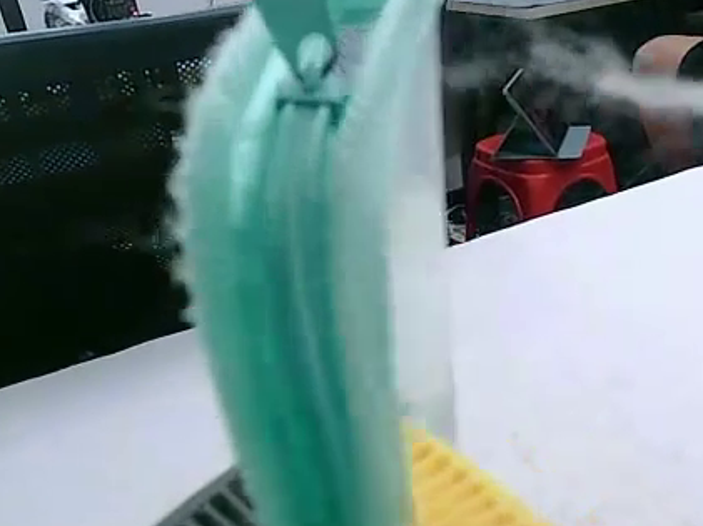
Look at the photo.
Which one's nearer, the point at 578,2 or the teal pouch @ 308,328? The teal pouch @ 308,328
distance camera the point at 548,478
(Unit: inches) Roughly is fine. 13 inches
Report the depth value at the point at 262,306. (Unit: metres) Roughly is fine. 0.09 metres
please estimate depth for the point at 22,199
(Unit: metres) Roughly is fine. 0.56 metres
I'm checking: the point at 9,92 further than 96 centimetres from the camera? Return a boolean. False
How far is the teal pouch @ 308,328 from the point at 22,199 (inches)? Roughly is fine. 21 inches
